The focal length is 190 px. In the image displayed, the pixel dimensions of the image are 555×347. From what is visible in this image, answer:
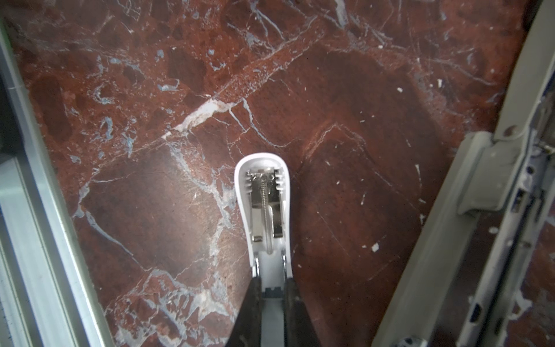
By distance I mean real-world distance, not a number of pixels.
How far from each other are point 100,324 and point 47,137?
130 millimetres

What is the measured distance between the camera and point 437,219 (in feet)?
0.381

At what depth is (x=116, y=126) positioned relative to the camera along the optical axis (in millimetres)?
141

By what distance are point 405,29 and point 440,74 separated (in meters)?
0.037

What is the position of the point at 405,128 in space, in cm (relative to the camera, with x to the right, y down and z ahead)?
(8.8, -2.8, 12.8)

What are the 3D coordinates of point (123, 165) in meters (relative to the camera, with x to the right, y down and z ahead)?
(-0.103, -0.006, 0.138)

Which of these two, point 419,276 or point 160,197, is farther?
point 160,197

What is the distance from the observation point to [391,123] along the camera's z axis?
12.8 cm

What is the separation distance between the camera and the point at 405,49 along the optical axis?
13.2 cm

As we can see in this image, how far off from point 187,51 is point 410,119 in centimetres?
16.0

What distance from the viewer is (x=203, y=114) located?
0.450 ft

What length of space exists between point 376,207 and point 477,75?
10.5 centimetres

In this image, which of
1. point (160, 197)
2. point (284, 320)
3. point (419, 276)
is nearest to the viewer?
point (284, 320)

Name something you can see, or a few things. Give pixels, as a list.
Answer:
- stapler lid (264, 204)

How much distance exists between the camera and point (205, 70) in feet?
0.459

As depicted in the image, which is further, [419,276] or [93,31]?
[93,31]

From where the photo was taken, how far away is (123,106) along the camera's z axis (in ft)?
0.464

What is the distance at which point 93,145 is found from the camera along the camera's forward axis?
0.140 meters
